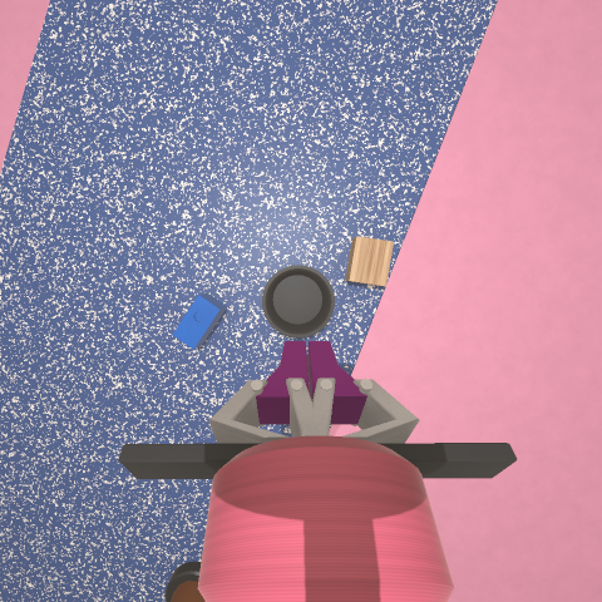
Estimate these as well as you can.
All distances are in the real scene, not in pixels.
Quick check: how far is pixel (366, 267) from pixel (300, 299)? 107 mm
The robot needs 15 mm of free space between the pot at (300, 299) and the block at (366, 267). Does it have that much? yes
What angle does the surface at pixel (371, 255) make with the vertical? 90°
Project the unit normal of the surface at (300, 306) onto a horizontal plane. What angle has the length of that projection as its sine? 0°
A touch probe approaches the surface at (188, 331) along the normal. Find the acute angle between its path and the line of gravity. 0°
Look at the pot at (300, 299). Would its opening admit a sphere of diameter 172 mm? no
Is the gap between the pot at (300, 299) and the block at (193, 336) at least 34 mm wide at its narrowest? yes
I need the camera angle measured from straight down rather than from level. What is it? 4°
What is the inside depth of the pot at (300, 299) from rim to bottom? 43 mm
